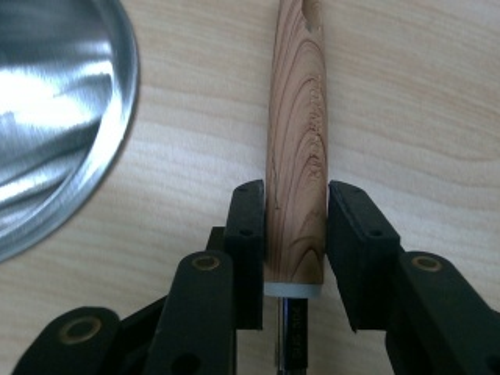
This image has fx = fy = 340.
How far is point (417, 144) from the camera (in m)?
0.130
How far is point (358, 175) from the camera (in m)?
0.128
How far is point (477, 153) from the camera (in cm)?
13.0
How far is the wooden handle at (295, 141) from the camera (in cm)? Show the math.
Physical size ≈ 1.6 cm
Edge pixels: (268, 141), (327, 142)
Size in pixels = √((327 − 268)² + (142 − 141)²) = 59 px
Depth = focal length × physical size / size in pixels = 340 × 1.6 / 59 = 9.2 cm
